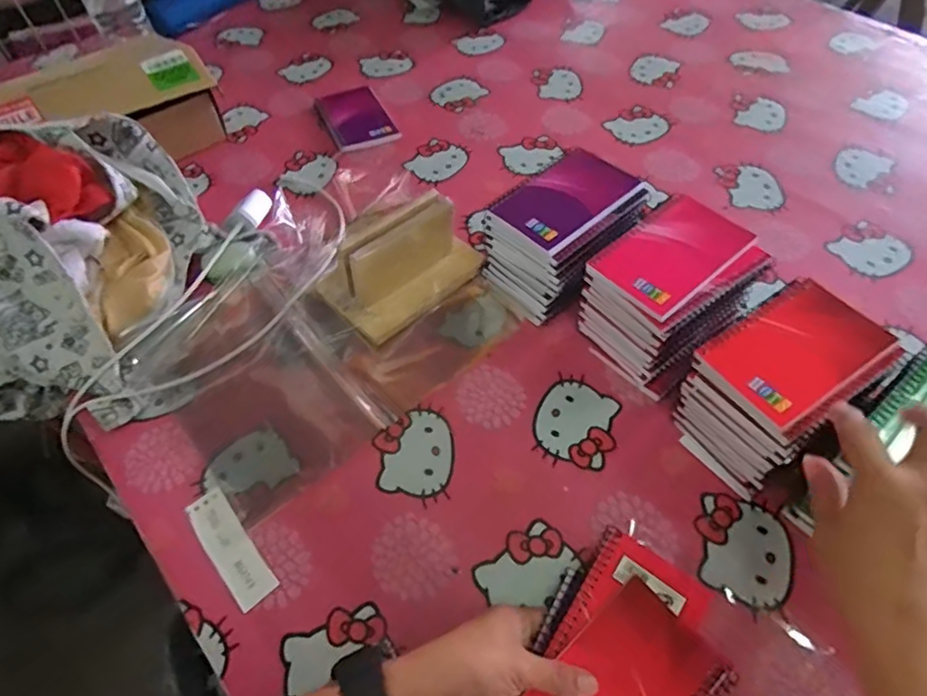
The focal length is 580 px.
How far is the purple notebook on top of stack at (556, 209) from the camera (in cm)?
54.3
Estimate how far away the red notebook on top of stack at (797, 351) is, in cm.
44.0
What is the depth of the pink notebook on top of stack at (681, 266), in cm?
49.7
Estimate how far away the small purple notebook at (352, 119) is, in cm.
80.9
